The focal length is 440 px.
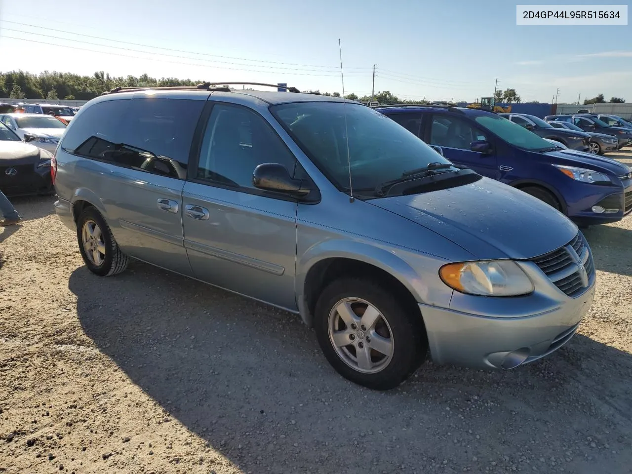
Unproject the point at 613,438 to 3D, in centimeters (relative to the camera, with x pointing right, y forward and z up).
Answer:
(162, 241, -110)

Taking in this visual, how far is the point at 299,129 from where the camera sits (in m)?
3.12

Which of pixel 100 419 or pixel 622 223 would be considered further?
pixel 622 223

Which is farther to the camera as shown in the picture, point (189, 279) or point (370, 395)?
point (189, 279)

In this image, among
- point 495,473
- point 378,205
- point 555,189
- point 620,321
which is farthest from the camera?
point 555,189

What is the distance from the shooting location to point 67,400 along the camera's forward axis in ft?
8.91

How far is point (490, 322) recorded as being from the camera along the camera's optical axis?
2287 mm

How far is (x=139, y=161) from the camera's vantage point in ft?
12.5

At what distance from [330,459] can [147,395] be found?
1246 mm

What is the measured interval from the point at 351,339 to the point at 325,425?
21.1 inches

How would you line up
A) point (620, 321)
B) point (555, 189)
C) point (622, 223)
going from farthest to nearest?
1. point (622, 223)
2. point (555, 189)
3. point (620, 321)

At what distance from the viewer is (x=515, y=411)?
2629mm

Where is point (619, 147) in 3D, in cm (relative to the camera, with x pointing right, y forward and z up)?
(1302, 1894, 383)

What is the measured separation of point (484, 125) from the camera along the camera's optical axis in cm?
634

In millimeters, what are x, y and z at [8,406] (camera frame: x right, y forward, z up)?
(-1863, 2670, -1026)

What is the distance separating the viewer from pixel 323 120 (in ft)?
11.0

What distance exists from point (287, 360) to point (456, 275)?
1.43 metres

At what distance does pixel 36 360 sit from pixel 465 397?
2.95m

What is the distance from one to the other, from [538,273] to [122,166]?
3418mm

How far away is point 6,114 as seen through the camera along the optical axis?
12.3m

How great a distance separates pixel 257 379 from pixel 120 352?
1.10 metres

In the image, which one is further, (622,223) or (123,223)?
(622,223)

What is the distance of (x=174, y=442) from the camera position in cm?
239
